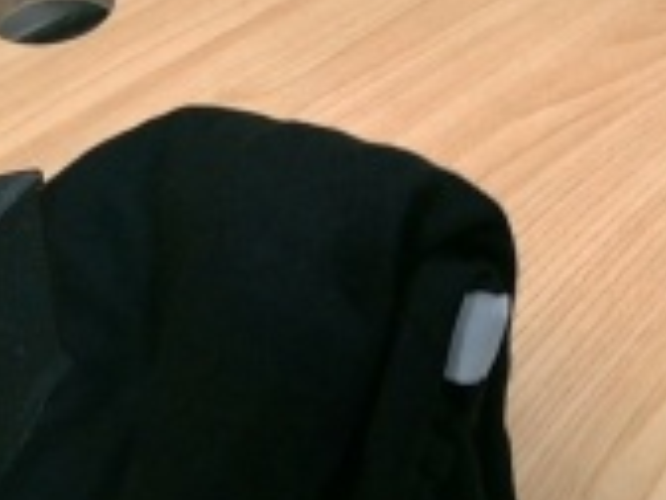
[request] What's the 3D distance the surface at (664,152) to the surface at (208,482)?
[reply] About 21.9 cm.
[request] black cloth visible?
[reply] Yes.
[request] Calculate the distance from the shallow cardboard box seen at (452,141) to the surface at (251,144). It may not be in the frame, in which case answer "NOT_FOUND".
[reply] NOT_FOUND
